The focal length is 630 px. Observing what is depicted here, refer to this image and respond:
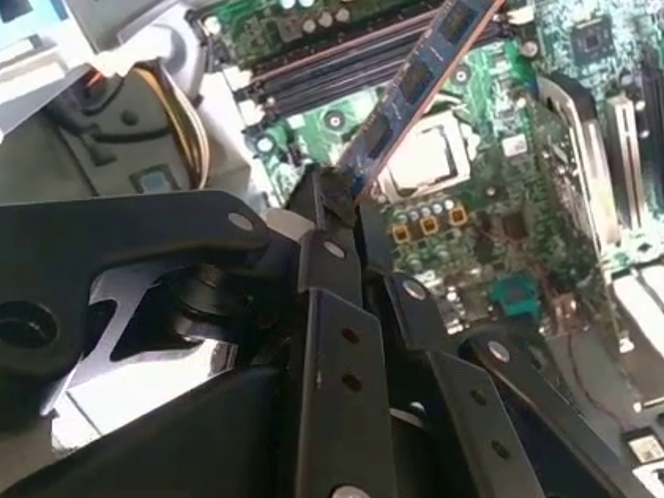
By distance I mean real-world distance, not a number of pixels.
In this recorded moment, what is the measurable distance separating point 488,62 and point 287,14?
0.372 ft

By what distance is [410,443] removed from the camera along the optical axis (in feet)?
0.283

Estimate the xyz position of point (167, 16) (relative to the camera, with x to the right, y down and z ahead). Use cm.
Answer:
(-9.1, -12.9, 33.9)

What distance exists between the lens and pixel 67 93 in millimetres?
356

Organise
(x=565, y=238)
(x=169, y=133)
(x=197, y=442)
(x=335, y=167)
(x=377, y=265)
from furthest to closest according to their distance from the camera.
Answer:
(x=565, y=238) > (x=169, y=133) > (x=335, y=167) > (x=377, y=265) > (x=197, y=442)

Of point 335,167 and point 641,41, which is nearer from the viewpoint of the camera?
point 335,167

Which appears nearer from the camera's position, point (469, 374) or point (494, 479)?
point (494, 479)

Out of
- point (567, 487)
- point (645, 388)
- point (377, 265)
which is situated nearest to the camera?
point (567, 487)

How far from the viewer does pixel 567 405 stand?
0.352 feet

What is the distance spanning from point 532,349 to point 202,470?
309 millimetres

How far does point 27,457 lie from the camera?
6.6 centimetres

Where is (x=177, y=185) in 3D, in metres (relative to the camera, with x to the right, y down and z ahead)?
(-0.097, -0.040, 0.388)

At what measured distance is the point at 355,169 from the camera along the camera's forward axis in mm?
162

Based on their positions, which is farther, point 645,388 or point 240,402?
point 645,388

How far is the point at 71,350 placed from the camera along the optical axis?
0.069m

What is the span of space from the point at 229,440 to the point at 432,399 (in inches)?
1.26

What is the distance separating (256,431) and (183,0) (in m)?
0.308

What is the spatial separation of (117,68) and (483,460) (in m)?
0.208

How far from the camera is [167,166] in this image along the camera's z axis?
38.1 centimetres

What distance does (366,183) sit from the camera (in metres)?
0.157

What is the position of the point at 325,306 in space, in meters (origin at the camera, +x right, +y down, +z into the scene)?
(-0.001, 0.009, 0.093)

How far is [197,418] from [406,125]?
0.332 feet

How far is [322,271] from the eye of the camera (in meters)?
0.110
